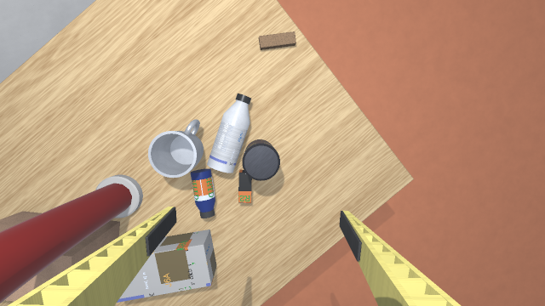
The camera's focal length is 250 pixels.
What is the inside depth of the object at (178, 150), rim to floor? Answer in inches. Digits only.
3.4
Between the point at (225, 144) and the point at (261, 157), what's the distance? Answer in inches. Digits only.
3.8
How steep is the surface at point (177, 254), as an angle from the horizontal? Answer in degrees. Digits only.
1
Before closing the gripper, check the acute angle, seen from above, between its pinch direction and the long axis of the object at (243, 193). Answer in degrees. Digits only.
89
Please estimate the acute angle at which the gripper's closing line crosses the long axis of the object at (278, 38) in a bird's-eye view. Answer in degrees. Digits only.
10
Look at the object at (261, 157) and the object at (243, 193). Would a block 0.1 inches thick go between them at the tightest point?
yes
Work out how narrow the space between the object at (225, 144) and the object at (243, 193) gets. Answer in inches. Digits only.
0.4
